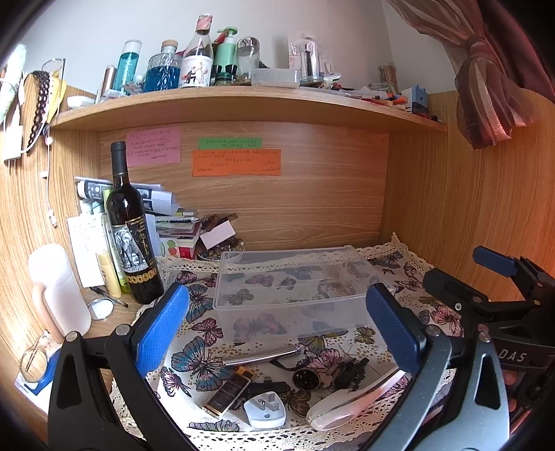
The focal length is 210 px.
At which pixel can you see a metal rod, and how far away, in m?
[263,357], 0.234 m

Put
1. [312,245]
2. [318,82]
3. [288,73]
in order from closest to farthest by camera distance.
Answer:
[288,73], [318,82], [312,245]

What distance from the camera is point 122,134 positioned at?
1.237 feet

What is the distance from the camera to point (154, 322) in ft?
0.239

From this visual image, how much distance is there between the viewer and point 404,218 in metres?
0.487

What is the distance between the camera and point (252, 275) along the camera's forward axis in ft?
1.438

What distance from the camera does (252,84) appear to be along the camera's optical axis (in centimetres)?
23.1

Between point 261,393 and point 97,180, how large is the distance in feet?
1.419

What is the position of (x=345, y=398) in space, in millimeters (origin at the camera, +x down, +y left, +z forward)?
(171, -67, 149)

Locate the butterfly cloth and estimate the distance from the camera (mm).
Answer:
[207, 350], 240 mm

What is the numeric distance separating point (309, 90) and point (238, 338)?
35.6 centimetres

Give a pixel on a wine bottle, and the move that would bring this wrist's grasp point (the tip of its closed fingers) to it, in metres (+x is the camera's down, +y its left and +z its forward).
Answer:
(129, 226), offset (-0.032, 0.233, 0.148)

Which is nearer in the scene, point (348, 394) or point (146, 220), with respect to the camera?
point (348, 394)

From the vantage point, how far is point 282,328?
10.35 inches

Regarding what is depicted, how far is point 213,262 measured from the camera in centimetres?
41.1

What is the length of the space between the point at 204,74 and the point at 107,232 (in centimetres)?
31.8

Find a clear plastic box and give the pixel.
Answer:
(298, 288)

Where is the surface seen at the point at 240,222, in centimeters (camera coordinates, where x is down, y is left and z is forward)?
(-0.5, 8.9, 51.3)

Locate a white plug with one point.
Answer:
(265, 409)

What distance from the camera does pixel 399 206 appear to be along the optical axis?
50.3cm

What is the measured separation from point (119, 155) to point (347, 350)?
1.471 ft

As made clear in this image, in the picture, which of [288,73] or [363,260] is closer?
[288,73]

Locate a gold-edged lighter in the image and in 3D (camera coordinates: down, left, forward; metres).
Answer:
(230, 390), at (0.184, 0.052, 0.179)
